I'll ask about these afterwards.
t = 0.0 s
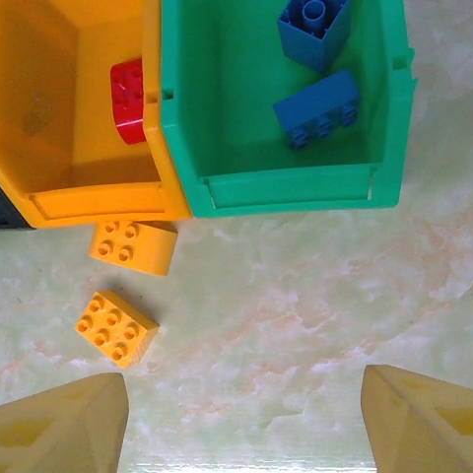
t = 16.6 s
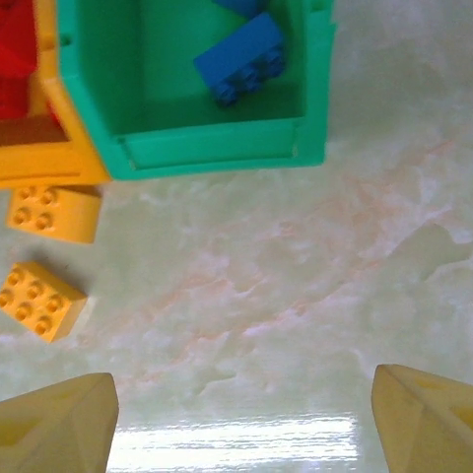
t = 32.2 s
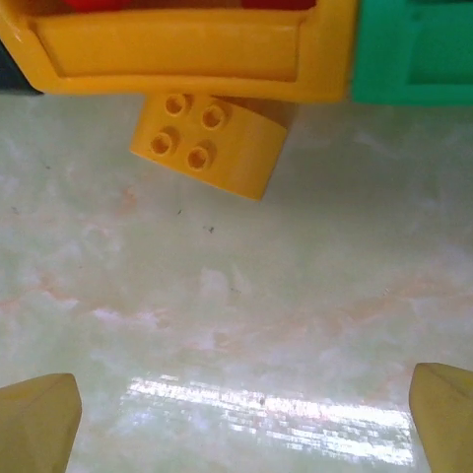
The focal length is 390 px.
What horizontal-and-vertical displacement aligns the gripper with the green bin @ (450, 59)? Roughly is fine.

Move 6 cm right and 7 cm up to align with the green bin @ (450, 59).

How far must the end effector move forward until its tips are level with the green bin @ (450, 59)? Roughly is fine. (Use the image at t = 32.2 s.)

5 cm in the pointing direction.

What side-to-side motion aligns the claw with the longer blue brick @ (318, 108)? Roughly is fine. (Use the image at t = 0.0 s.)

5 cm right, roughly.

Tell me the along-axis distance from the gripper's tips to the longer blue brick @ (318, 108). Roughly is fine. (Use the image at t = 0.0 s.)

It's 16 cm.

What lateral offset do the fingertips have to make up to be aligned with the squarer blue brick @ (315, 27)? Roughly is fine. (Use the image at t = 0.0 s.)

4 cm right, approximately.

